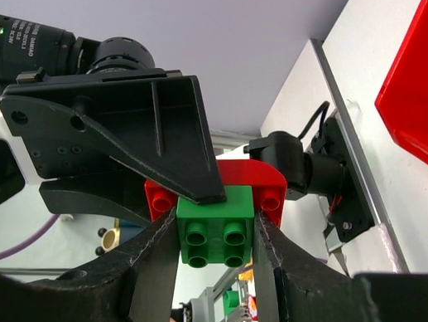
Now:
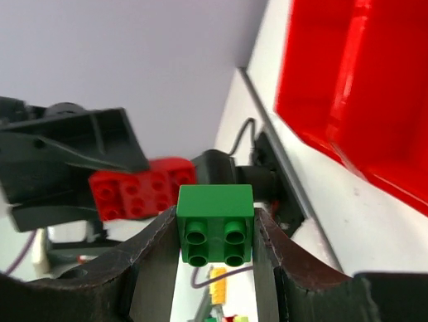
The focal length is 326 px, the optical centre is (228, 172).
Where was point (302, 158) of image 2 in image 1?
[381, 156]
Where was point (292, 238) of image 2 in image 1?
[351, 242]
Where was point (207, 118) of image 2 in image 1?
[264, 89]
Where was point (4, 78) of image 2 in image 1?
[62, 18]
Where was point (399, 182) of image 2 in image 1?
out of view
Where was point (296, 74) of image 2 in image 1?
[414, 64]
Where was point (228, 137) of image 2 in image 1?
[285, 113]
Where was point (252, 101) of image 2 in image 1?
[325, 81]
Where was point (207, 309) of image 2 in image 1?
[230, 282]
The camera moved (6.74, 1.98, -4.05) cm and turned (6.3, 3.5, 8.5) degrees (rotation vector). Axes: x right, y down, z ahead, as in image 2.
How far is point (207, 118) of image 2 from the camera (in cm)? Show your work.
Match in image 1: (264, 89)
Lens distortion: small
Corrected for the turn = (264, 89) rotated by (-6.3, -3.5, -8.5) degrees = (234, 124)
Shift in x = 234 - 207 = 27 px
Pixels from centre = 234 - 228 = 6 px
Depth = (focal length * move right - pixels from centre * move ahead) / shift = (326 * 6.74 - 6 * (-4.05)) / 27 = (2197.24 - (-24.3)) / 27 = 2221.54 / 27 = 82.3 cm
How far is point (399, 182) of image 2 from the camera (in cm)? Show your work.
Match in image 1: out of view, so can't triangulate
Depth by eye ~ 26.6 cm
